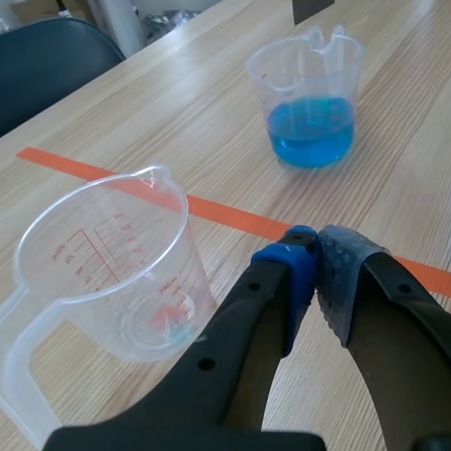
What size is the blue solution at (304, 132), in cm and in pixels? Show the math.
True span ≈ 7.2 cm
Opposite edges: (270, 137), (353, 126)
Span in the image = √((353 - 270)² + (137 - 126)²) = 84 px
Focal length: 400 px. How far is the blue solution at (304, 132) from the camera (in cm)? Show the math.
Depth = focal length × true span / span in the image = 400 × 7.2 / 84 = 34.3 cm
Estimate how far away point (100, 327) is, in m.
0.197
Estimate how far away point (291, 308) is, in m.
0.104
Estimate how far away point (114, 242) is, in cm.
26.1
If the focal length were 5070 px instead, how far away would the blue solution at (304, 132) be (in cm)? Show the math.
Depth = focal length × true span / span in the image = 5070 × 7.2 / 84 = 434.6 cm
